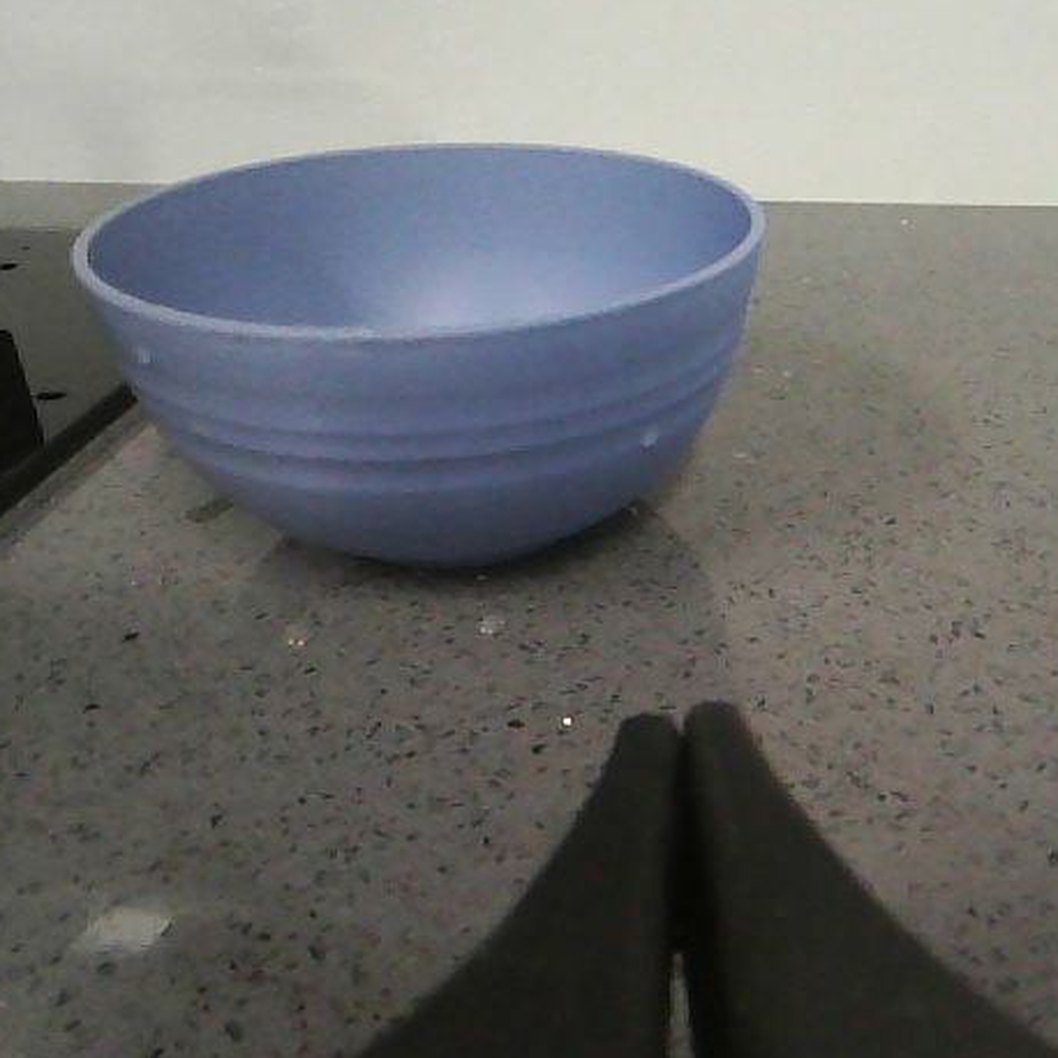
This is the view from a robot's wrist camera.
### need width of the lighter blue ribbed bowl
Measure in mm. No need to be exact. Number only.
121

